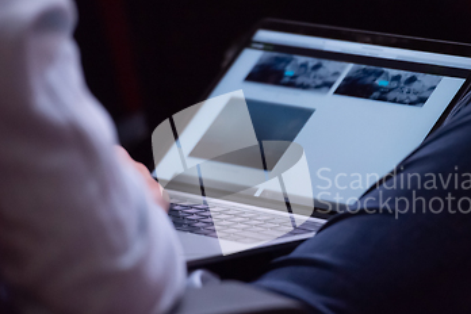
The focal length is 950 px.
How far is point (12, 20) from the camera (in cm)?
57.6
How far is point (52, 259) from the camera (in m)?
0.60
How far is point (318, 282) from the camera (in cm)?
72.1
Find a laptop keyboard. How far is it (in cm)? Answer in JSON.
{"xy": [234, 222], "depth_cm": 94.4}
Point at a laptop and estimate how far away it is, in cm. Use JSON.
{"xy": [302, 133], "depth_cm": 99.1}
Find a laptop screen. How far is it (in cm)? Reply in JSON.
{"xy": [332, 107], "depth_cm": 99.5}
